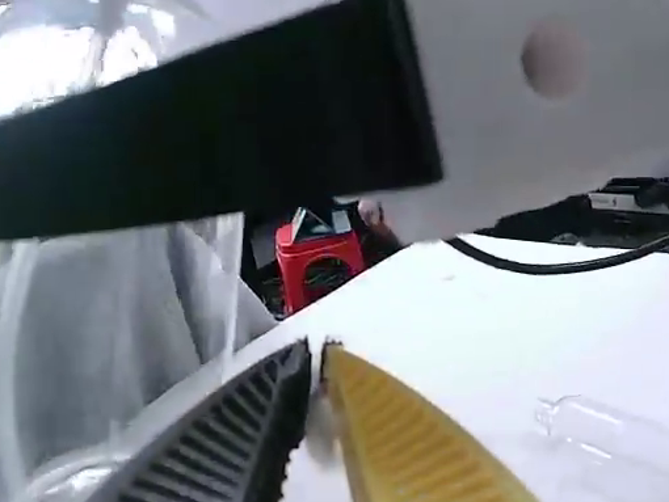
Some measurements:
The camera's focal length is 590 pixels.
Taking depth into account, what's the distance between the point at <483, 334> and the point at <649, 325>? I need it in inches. Around 5.6 in, point to point.
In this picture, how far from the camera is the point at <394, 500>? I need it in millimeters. Estimated at 89 mm.
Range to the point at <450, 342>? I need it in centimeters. About 57.2 cm from the camera.
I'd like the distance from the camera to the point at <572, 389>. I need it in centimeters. Maybe 46.4 cm.
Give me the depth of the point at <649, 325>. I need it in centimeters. It's 51.3 cm away.
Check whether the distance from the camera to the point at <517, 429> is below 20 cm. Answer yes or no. no
